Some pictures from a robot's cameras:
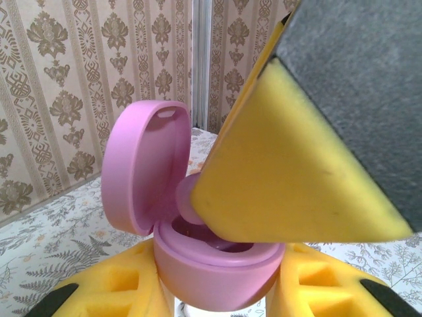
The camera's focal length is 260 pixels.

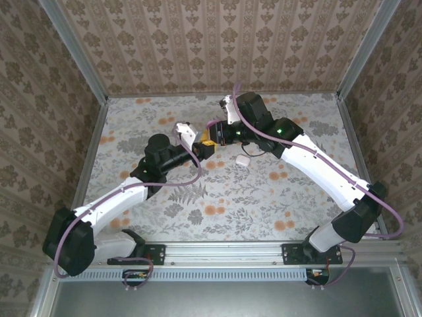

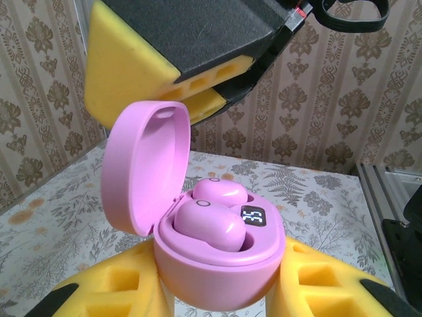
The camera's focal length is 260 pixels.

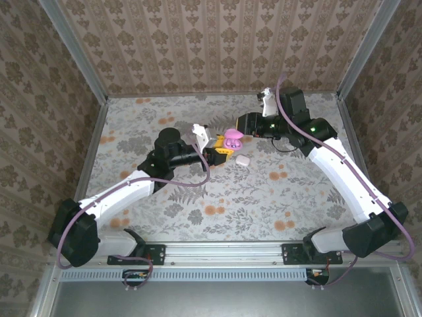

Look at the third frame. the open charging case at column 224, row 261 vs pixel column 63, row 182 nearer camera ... the open charging case at column 224, row 261
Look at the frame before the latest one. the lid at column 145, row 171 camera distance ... 9 cm
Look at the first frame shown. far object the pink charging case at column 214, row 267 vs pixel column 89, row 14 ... pixel column 89, row 14
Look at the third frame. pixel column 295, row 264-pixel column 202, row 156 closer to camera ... pixel column 295, row 264
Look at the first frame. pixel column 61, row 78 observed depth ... 49 cm
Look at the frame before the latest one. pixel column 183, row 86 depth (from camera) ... 9 cm
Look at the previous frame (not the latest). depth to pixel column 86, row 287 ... 6 cm
